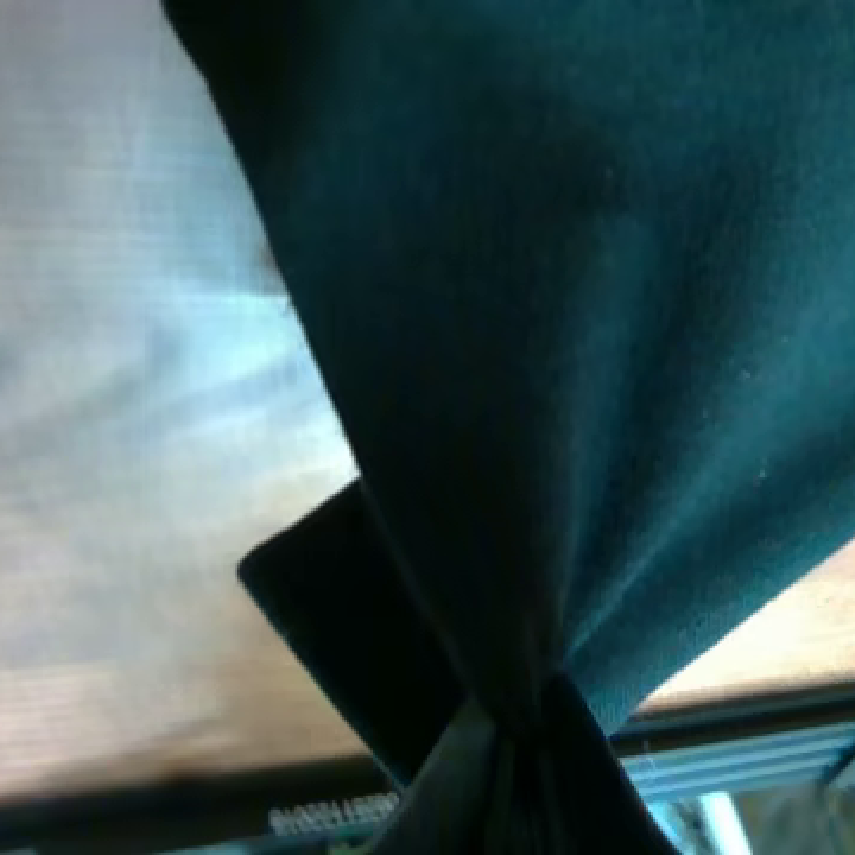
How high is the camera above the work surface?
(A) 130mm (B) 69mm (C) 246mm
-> A
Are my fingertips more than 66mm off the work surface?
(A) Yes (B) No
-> A
